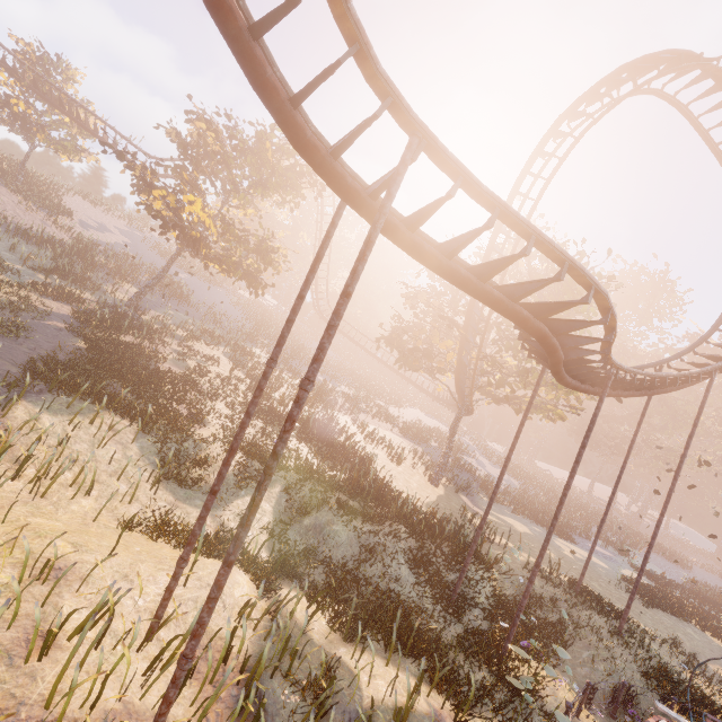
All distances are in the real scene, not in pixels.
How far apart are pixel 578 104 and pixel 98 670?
72.3ft

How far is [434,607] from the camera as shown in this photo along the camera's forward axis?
1237cm

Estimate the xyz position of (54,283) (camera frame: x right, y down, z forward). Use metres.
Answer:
(-18.98, -4.79, 22.38)

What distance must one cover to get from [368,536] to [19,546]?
1032 centimetres

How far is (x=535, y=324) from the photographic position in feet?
25.8

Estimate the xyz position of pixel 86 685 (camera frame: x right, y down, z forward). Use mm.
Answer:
(-3959, 4675, 5203)

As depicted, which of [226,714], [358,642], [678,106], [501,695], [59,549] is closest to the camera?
[226,714]

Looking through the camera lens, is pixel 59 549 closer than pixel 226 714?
No

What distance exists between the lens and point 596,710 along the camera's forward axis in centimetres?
1123

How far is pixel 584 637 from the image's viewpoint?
13.9 meters

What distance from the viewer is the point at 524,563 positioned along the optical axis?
1873 centimetres

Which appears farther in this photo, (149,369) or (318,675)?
(149,369)

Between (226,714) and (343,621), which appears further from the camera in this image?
(343,621)

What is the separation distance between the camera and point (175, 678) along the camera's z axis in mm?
4762

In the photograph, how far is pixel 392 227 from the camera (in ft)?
20.5

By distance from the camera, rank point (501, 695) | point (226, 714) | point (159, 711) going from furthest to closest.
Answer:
point (501, 695) > point (226, 714) > point (159, 711)

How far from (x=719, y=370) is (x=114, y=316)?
3235 centimetres

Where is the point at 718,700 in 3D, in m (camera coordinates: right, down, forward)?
(12.94, 12.29, 13.09)

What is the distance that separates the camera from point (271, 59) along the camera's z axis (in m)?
5.87

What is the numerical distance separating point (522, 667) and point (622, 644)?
6255mm

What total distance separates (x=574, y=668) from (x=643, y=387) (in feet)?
34.9

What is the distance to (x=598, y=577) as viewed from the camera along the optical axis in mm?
22312

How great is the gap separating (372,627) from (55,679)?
24.5 feet
